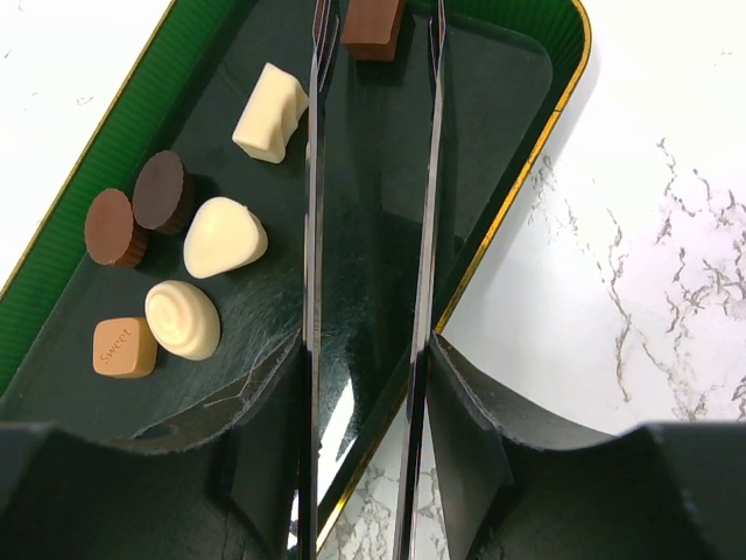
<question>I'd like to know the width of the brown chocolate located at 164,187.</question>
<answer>1.0 inches.</answer>
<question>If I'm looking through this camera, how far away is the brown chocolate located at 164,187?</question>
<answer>7.7 inches.</answer>
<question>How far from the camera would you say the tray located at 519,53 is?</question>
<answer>7.4 inches.</answer>
